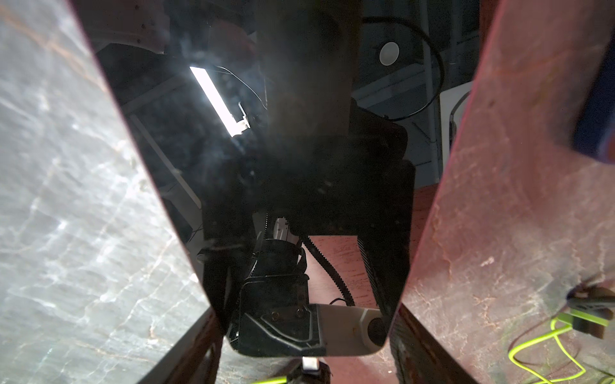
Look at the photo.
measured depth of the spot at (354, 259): 77 mm
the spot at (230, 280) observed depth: 82 mm
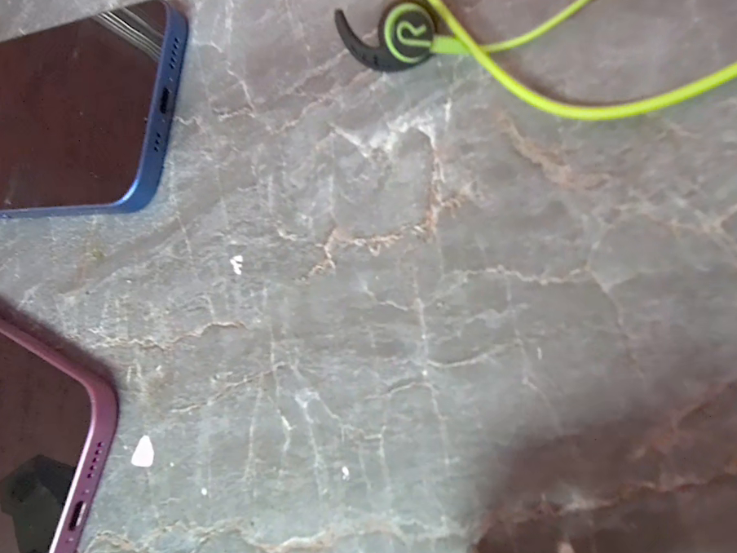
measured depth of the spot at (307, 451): 140 mm
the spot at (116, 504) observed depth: 176 mm
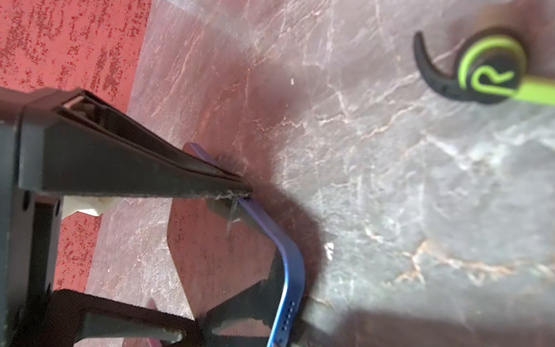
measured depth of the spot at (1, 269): 89 mm
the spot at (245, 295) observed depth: 128 mm
